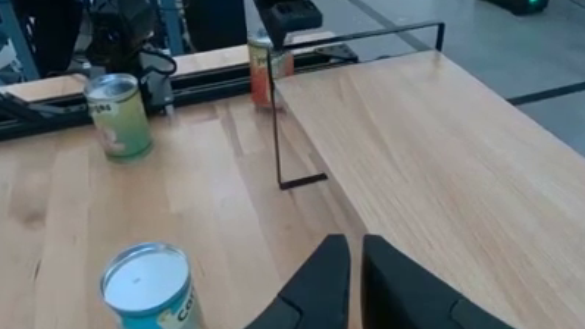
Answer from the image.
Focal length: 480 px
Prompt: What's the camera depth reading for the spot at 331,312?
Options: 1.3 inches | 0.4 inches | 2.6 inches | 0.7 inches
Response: 2.6 inches

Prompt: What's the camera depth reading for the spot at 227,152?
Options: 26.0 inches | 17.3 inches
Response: 26.0 inches

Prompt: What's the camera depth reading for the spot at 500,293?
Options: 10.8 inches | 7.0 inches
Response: 10.8 inches

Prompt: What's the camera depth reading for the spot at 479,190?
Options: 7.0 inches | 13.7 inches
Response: 13.7 inches

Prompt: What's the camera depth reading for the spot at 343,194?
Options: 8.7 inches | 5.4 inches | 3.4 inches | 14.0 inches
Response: 14.0 inches

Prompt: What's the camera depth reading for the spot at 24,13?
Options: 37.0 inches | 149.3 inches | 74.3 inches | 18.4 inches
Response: 74.3 inches

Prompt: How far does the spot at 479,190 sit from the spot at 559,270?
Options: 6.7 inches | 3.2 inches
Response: 3.2 inches

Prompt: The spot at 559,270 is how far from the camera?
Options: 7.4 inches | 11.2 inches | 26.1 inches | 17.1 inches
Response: 11.2 inches

